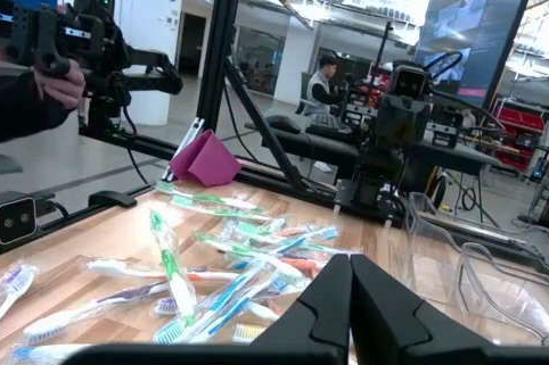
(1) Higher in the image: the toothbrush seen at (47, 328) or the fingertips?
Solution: The fingertips.
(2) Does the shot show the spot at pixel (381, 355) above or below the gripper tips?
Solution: Below.
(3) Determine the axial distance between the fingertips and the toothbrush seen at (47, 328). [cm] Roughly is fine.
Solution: Approximately 14 cm.
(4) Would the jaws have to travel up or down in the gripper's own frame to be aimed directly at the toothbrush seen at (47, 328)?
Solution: Down.
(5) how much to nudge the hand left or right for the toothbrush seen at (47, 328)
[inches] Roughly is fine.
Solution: 9 in to the left.
